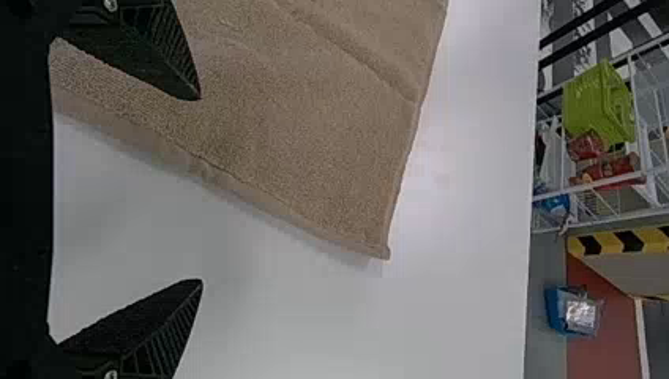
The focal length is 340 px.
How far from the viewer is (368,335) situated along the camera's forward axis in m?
0.284

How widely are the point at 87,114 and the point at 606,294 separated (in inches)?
112.09

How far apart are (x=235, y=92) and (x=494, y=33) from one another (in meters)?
0.460

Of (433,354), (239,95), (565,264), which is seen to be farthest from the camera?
(565,264)

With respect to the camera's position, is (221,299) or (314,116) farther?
(314,116)

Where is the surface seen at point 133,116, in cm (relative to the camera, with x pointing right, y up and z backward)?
(-14.1, 4.9, -23.3)

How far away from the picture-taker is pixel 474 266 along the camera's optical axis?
37.4 cm

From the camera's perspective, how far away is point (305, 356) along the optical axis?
252 mm

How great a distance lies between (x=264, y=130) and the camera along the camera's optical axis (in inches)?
11.16

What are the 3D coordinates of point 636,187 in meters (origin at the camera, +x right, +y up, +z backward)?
(1.401, 0.004, -1.600)

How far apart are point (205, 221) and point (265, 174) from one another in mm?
60

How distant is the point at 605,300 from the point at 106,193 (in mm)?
2784

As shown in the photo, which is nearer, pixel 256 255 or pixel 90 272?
pixel 90 272

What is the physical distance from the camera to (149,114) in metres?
0.238

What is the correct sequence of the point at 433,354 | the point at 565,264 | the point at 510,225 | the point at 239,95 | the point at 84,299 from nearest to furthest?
the point at 84,299, the point at 239,95, the point at 433,354, the point at 510,225, the point at 565,264

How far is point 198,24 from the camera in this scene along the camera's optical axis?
0.907ft

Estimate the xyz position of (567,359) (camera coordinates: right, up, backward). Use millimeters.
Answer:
(1199, -902, -1787)

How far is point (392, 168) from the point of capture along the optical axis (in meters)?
0.347

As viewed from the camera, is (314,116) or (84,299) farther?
(314,116)

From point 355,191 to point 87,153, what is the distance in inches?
8.00

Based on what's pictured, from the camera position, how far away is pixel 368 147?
339 millimetres

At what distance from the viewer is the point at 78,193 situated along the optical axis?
0.206 m

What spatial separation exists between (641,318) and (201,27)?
127.58 inches
